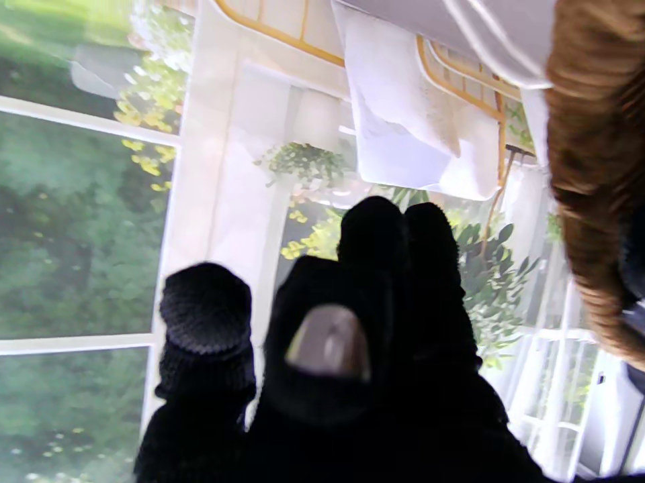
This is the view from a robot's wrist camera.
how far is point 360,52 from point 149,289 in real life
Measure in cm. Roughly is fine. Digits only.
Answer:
38
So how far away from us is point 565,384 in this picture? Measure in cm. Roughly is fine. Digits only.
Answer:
83
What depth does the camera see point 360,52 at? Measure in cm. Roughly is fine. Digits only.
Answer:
46
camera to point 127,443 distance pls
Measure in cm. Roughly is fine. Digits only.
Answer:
40
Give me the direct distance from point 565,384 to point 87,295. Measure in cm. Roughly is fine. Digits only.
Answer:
97
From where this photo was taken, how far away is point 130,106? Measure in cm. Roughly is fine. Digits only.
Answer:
37
